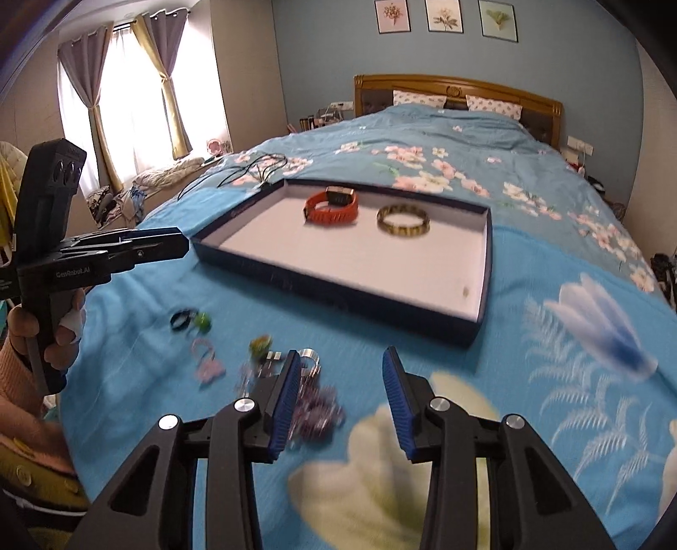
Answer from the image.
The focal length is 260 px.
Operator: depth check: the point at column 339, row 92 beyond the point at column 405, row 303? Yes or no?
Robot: Yes
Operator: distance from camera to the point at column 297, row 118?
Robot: Around 2.41 meters
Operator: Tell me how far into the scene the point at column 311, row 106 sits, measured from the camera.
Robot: Around 2.23 meters
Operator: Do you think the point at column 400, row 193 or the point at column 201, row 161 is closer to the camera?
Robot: The point at column 400, row 193
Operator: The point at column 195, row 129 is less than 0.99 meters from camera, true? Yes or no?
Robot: No
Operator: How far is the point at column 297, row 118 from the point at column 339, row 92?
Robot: Around 0.64 meters
